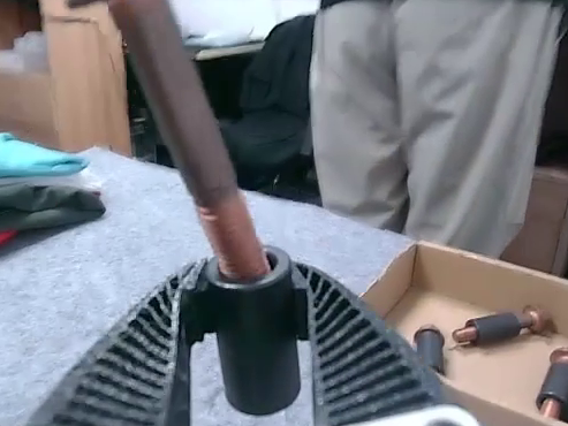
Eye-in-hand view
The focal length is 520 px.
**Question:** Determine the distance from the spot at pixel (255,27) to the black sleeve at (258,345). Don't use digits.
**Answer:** two hundred nine centimetres

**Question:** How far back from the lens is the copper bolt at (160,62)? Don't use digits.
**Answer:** ten centimetres

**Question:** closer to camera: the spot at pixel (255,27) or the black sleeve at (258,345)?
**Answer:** the black sleeve at (258,345)

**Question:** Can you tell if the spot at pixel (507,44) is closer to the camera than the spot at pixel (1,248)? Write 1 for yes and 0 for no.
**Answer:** 0

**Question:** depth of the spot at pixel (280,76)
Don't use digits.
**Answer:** one hundred eighty-four centimetres

